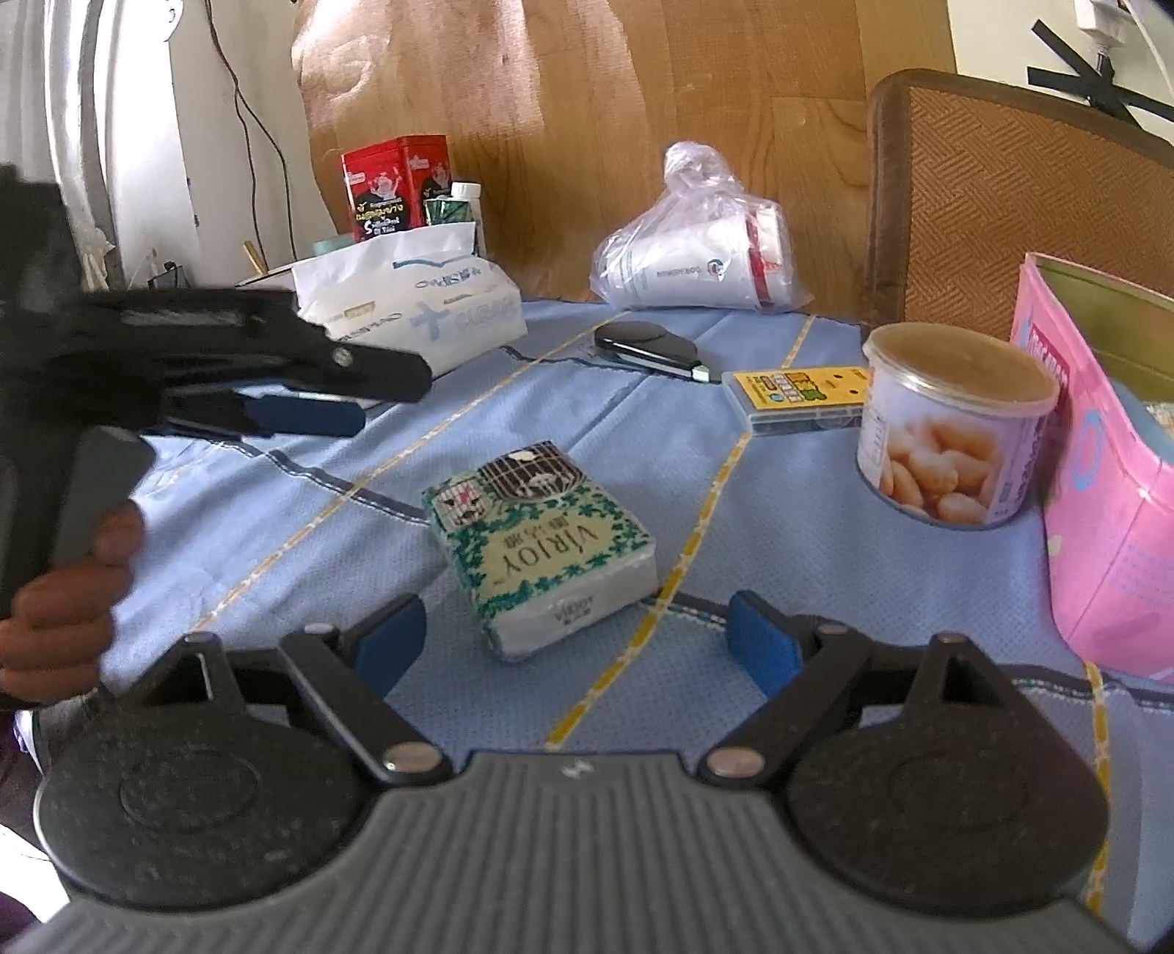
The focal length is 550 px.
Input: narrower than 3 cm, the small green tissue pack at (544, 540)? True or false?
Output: false
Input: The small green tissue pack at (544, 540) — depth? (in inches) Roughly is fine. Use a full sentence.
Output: The depth of the small green tissue pack at (544, 540) is 6 in.
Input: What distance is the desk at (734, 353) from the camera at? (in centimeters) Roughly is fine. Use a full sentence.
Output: The estimated depth of the desk at (734, 353) from the camera is 34 cm.
